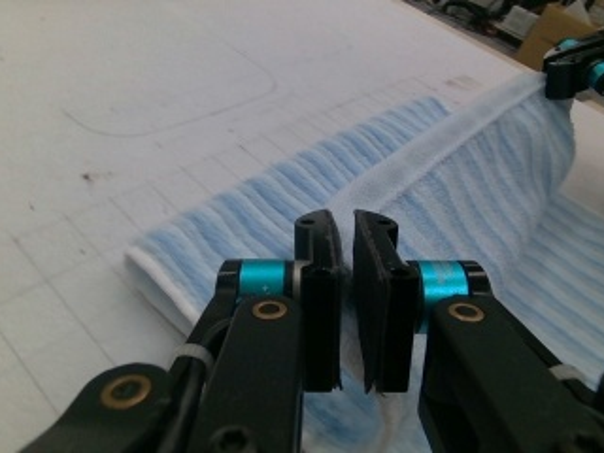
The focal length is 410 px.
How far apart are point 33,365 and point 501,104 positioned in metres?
0.24

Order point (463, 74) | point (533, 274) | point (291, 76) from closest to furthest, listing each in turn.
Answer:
point (533, 274) → point (291, 76) → point (463, 74)

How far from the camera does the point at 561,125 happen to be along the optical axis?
251 millimetres

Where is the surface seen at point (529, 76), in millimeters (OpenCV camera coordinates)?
(139, -92, 248)

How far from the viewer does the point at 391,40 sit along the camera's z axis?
434mm

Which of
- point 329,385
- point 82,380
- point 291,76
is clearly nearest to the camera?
point 329,385

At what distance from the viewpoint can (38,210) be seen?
0.17 meters

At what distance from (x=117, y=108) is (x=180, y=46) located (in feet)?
0.32

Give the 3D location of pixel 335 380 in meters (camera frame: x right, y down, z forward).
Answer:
(0.007, 0.031, 0.082)

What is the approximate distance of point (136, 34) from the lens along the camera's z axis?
292 millimetres

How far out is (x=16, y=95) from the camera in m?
0.21

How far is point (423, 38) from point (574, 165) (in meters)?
0.23

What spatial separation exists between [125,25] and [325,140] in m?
0.18

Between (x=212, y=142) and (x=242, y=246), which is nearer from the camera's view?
(x=242, y=246)

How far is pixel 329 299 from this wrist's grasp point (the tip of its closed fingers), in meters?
0.03

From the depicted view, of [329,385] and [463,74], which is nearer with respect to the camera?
[329,385]

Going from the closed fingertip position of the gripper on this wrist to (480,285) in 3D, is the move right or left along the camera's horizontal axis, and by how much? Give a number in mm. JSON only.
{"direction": "right", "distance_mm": 25}

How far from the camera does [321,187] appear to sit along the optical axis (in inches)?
8.57

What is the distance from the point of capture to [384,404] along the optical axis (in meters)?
0.11

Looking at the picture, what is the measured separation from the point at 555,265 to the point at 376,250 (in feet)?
0.65

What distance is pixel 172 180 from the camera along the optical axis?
19.9cm

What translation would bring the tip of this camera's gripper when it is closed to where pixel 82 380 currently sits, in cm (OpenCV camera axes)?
(-7.8, 4.1, 1.3)

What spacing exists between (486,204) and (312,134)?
11.3 cm

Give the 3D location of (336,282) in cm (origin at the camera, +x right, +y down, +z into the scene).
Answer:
(0.7, 1.1, 8.1)

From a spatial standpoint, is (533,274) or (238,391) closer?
(238,391)

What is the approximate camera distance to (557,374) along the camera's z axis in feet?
0.20

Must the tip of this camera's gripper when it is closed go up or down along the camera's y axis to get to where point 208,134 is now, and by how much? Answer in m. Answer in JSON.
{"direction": "up", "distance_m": 0.059}
